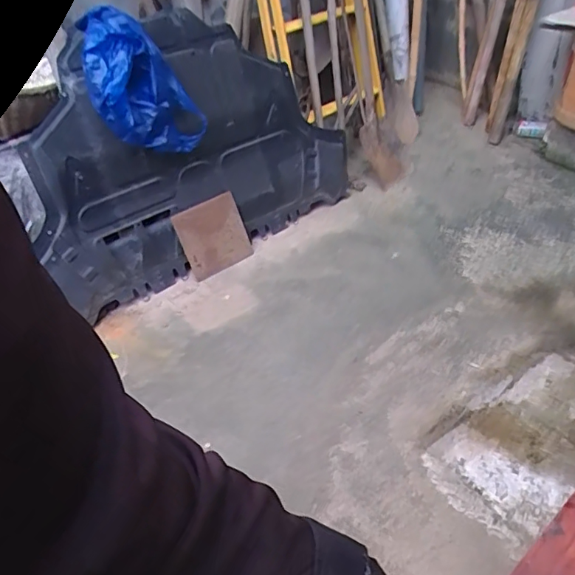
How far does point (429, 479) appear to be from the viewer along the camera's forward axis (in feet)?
3.628

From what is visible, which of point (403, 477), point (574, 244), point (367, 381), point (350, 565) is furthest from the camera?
point (574, 244)

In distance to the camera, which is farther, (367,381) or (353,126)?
(353,126)

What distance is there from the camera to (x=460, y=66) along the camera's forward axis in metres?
1.924

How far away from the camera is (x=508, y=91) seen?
5.727 feet

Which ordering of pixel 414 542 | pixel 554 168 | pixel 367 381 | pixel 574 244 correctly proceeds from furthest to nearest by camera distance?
pixel 554 168
pixel 574 244
pixel 367 381
pixel 414 542

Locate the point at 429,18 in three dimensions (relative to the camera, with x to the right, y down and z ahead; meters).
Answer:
(0.561, -1.058, 2.020)

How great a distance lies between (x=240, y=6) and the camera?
1.712 m

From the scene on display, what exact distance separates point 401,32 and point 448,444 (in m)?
1.366

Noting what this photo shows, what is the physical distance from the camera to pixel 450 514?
1.044 meters

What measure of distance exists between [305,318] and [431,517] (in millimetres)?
640

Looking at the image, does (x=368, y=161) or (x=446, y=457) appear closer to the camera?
(x=446, y=457)

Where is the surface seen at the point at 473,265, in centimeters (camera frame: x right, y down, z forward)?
(57.3, -6.8, 157.5)

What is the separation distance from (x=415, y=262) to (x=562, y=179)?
663 millimetres

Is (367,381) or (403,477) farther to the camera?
(367,381)

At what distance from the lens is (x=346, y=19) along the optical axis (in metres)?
1.630

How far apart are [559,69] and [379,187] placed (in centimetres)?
65.5

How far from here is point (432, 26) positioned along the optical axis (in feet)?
6.652

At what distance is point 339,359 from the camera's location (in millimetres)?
1353

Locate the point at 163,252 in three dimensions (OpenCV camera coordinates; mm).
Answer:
(-366, -102, 1523)

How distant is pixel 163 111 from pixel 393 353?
34.72 inches

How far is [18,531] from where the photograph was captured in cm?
19.5

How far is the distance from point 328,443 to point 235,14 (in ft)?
4.695
